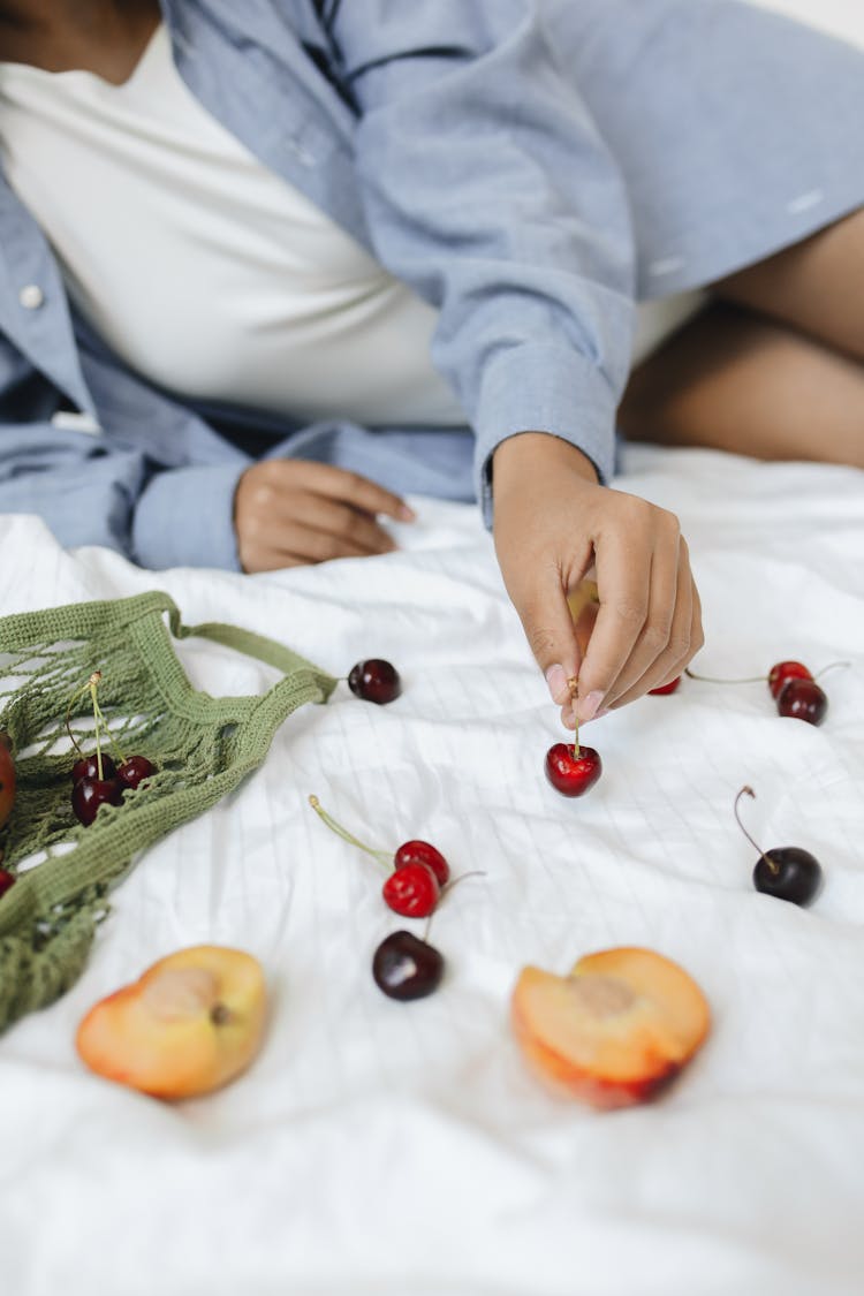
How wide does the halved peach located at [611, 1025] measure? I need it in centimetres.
7 centimetres

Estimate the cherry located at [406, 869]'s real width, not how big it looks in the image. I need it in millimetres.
26 millimetres

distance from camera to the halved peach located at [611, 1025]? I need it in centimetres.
51 centimetres

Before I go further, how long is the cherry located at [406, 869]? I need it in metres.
0.06 metres

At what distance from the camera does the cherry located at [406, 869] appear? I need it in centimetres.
57 centimetres

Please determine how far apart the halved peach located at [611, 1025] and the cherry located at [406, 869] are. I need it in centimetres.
10 centimetres

